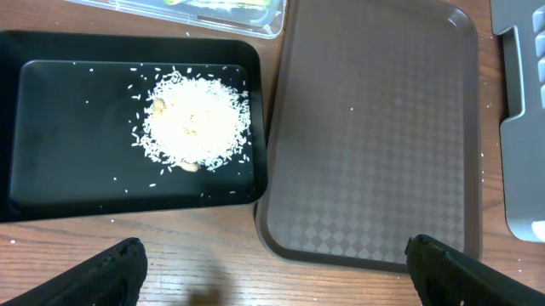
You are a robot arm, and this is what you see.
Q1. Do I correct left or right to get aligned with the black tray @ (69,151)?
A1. left

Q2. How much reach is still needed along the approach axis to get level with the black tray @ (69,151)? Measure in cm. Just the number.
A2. 19.3

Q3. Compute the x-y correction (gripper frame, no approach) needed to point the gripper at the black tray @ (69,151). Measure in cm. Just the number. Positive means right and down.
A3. -22.0, 5.5

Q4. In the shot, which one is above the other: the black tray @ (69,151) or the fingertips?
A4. the black tray @ (69,151)

